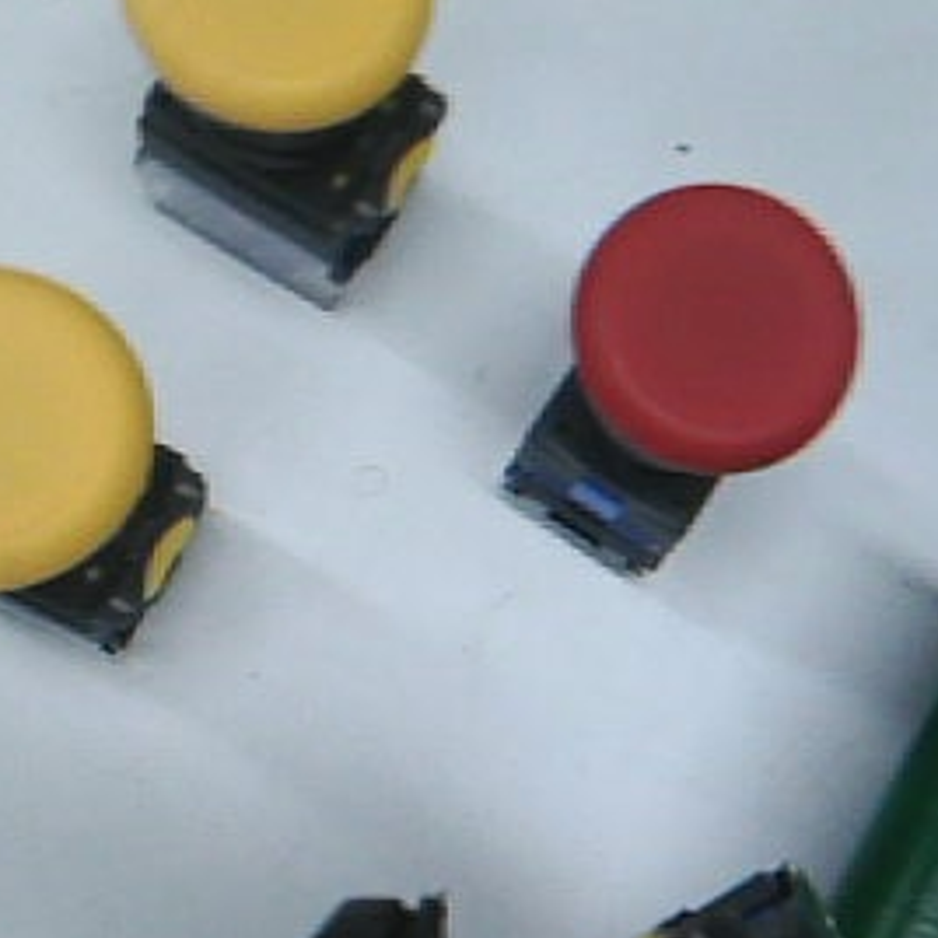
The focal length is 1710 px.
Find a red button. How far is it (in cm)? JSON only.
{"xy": [712, 327], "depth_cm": 21.9}
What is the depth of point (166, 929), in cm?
26.6
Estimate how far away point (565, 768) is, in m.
0.282
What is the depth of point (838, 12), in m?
0.311
